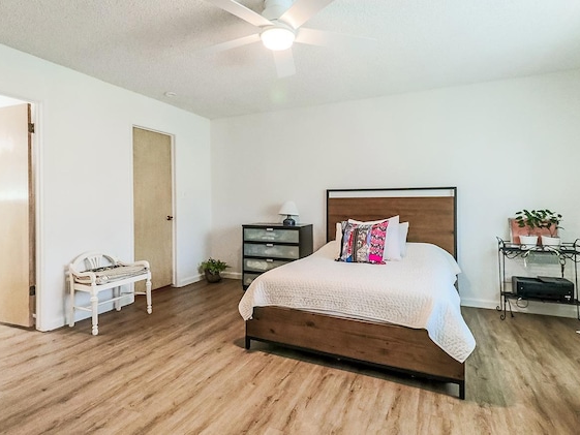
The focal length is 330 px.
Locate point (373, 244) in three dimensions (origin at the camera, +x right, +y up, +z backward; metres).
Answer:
(0.79, -0.25, -3.19)

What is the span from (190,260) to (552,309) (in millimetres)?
4408

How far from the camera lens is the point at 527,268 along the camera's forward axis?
11.9 ft

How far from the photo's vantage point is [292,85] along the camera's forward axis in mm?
3754

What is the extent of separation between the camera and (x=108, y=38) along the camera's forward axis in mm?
2602

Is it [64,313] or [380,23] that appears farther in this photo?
[64,313]

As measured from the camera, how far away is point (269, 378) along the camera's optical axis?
2228 millimetres

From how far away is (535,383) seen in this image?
219cm

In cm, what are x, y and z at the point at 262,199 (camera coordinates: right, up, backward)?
(-42, 26, -495)

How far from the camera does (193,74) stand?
3.39 meters

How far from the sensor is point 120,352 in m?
2.59

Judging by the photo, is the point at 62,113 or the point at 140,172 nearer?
the point at 62,113

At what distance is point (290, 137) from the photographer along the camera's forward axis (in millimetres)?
4735

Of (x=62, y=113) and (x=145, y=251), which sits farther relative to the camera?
(x=145, y=251)

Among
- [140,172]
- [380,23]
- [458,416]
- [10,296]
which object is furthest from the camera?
[140,172]

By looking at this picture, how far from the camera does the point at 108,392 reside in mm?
2031

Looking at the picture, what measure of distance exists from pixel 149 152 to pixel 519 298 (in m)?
4.50

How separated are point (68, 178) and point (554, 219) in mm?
4842

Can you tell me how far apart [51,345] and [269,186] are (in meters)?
3.16

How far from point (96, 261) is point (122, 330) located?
0.84 m

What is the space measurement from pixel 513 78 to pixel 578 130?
0.82 m

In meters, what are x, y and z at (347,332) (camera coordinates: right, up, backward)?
(0.39, -0.79, -2.30)

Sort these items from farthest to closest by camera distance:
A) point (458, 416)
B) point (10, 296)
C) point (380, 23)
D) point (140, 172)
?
point (140, 172) → point (10, 296) → point (380, 23) → point (458, 416)
